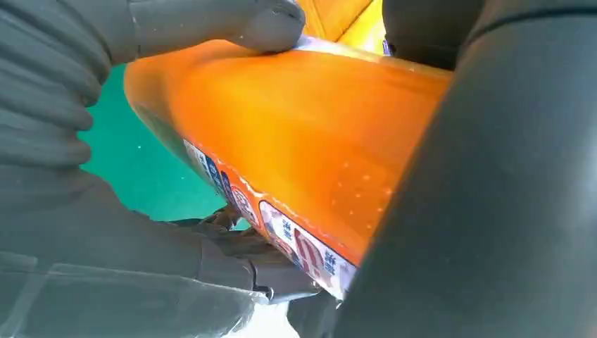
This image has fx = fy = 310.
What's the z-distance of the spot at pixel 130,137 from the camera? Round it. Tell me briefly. Around 30 cm.
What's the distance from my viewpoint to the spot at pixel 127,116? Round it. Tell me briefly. Approximately 29 cm.
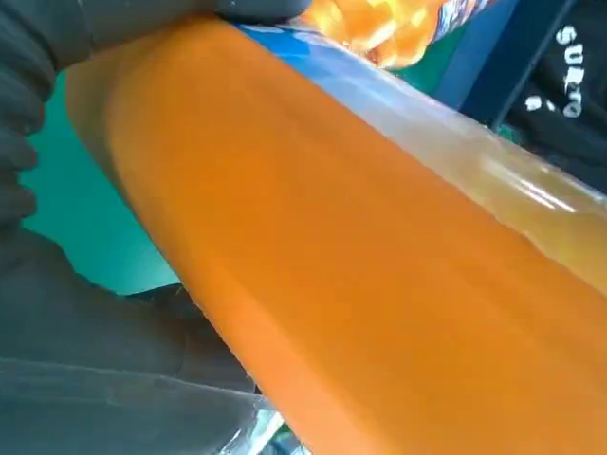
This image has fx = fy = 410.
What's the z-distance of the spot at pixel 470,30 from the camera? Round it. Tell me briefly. Around 68 cm.
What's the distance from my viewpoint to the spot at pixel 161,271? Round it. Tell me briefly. Approximately 46 cm.
